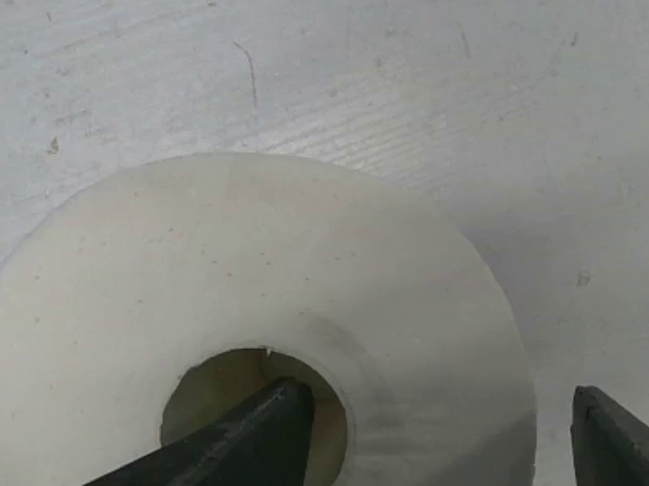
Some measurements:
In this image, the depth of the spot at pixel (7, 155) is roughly 0.249 meters.
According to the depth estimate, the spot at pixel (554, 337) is 0.234 meters from the camera.
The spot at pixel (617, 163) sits 0.231 meters from the camera.
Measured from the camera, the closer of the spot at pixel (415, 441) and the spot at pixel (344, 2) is the spot at pixel (415, 441).
